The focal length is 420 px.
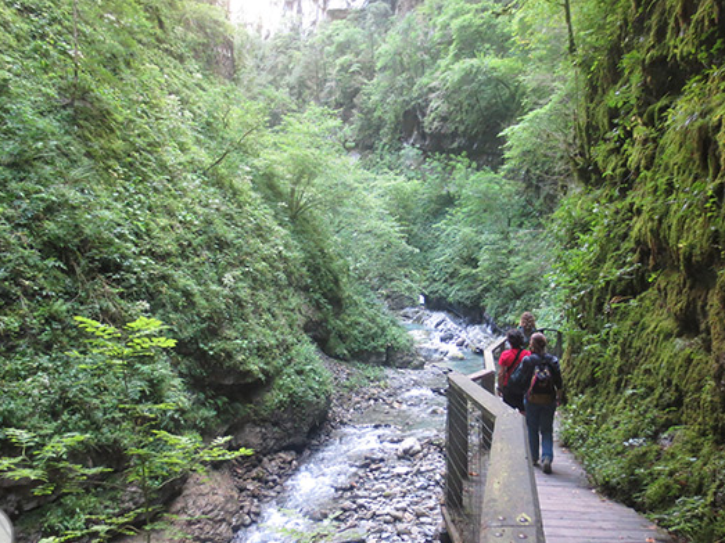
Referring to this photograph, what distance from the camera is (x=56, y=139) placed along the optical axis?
20.6 feet

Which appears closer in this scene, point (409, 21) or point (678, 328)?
point (678, 328)

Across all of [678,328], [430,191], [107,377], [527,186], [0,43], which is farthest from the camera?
[430,191]

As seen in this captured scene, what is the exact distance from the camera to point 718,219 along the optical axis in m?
3.17

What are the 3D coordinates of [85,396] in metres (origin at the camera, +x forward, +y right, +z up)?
(4.67, -2.90, -1.33)

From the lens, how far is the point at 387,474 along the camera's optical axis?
7.33 m

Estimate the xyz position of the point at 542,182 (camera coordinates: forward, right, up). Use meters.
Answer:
(17.03, 7.67, 3.78)

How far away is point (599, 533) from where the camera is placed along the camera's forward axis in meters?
2.94

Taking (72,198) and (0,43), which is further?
(0,43)

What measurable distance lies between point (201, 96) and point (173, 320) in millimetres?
8418

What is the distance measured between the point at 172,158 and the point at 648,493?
9.18 meters

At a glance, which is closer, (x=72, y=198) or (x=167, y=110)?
(x=72, y=198)

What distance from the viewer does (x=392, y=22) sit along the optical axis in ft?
133

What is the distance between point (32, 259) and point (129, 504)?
9.66 ft

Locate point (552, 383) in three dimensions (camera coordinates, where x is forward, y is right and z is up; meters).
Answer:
(4.42, 2.10, -1.23)

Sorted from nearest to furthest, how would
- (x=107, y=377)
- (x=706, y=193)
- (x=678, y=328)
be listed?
1. (x=706, y=193)
2. (x=678, y=328)
3. (x=107, y=377)

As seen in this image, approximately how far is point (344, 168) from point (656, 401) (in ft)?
39.1

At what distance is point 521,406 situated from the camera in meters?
4.87

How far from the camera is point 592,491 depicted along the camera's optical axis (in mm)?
4068

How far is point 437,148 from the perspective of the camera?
31.5m

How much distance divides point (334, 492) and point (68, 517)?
12.4 feet

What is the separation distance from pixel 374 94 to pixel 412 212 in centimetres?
1398

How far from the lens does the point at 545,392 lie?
4.45 meters
